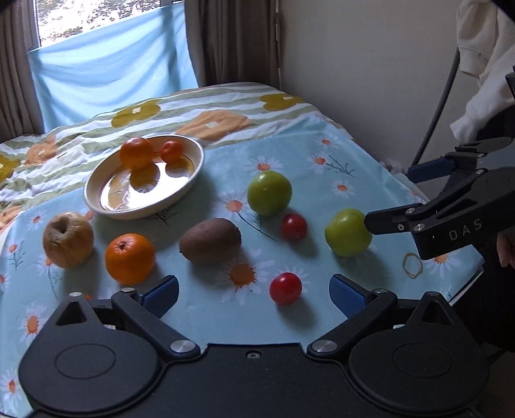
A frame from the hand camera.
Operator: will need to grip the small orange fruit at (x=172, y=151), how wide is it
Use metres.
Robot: 0.040
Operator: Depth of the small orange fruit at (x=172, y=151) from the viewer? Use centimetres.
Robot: 35.6
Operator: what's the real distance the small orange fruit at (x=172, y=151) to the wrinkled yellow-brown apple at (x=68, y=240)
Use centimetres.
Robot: 21.2
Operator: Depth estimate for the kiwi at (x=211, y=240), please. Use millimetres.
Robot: 239
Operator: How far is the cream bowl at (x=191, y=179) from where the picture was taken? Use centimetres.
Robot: 29.6
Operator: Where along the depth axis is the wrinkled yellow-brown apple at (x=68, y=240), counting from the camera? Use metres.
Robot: 0.212
